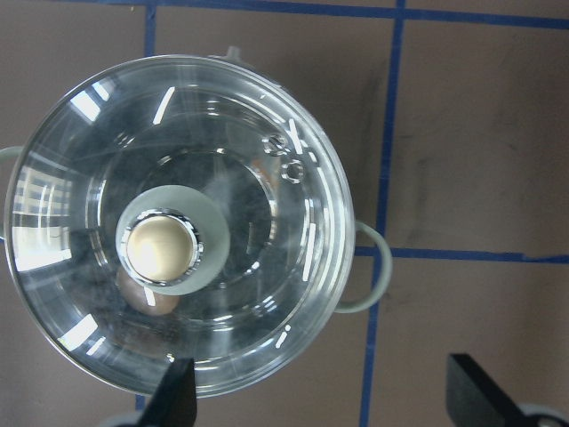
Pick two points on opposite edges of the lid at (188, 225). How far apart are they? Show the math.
True size ≈ 23.8 cm
Edge pixels: (6, 217), (353, 234)
Size in pixels = sqrt((353 - 6)^2 + (234 - 217)^2) = 347 px
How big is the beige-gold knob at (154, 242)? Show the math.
True size ≈ 3.5 cm
Edge pixels: (136, 224), (184, 272)
Size in pixels = sqrt((184 - 136)^2 + (272 - 224)^2) = 68 px
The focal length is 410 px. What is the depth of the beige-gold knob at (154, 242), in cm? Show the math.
Distance from the camera = focal length * true size / size in pixels = 410 * 3.5 / 68 = 21.1 cm
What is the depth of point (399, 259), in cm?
42.2
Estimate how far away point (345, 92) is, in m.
0.40
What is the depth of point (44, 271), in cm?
29.3
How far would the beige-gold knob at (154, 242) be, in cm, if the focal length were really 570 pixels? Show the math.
Distance from the camera = focal length * true size / size in pixels = 570 * 3.5 / 68 = 29.3 cm
